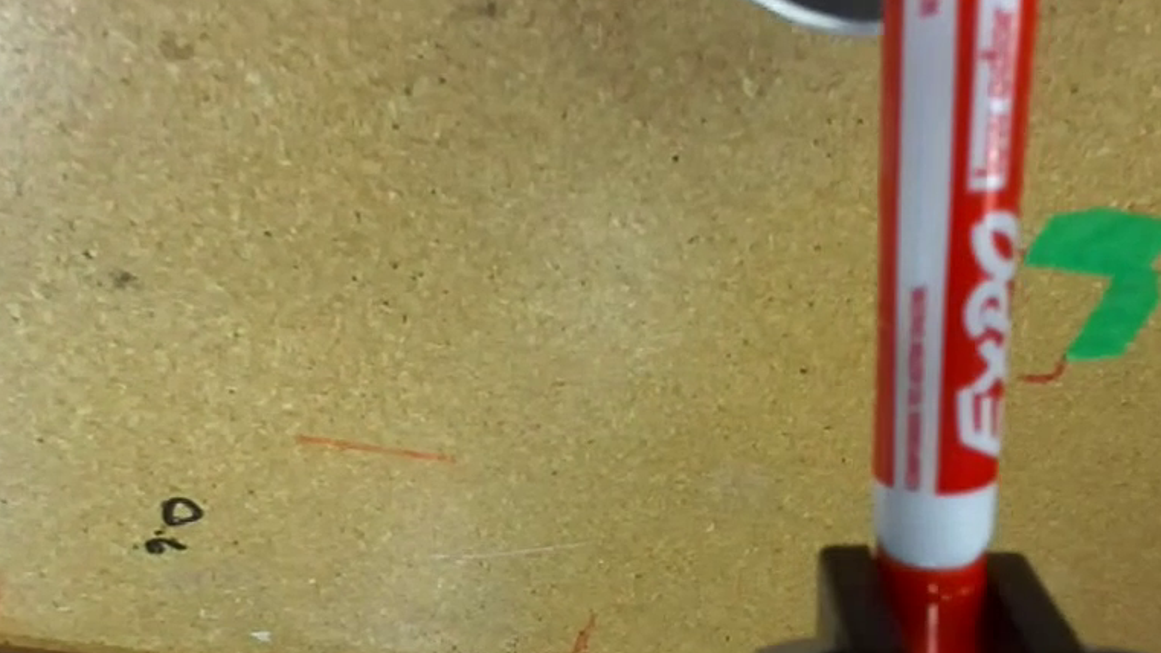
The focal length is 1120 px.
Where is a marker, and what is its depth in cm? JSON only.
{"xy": [957, 11], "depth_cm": 12.5}
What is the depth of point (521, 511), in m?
0.419
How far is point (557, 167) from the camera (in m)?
0.319
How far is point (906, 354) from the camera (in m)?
0.143
